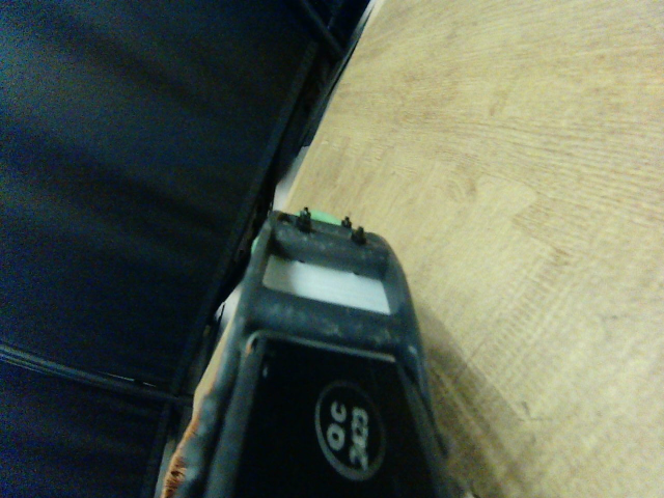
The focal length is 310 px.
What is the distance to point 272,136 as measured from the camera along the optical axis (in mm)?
484

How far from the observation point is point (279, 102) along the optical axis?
1.555ft
